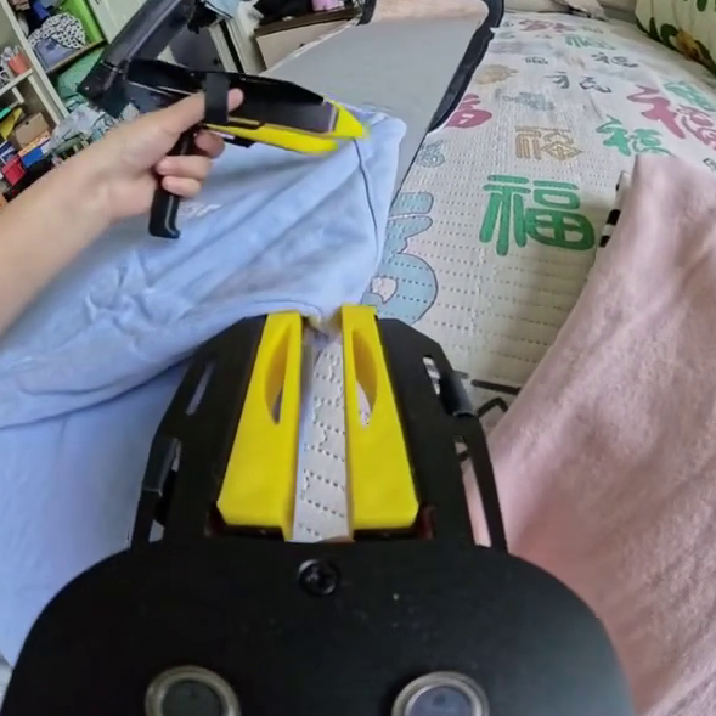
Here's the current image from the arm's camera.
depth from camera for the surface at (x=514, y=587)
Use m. Its depth is about 0.048 meters.
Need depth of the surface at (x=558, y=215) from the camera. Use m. Roughly 0.240 meters from the viewpoint.
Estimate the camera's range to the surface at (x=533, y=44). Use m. Around 0.523 meters.
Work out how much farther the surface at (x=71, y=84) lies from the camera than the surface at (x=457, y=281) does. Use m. 0.830 meters.
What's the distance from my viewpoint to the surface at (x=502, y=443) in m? Close to 0.141 meters.
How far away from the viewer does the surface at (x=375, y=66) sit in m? Close to 0.487 meters.
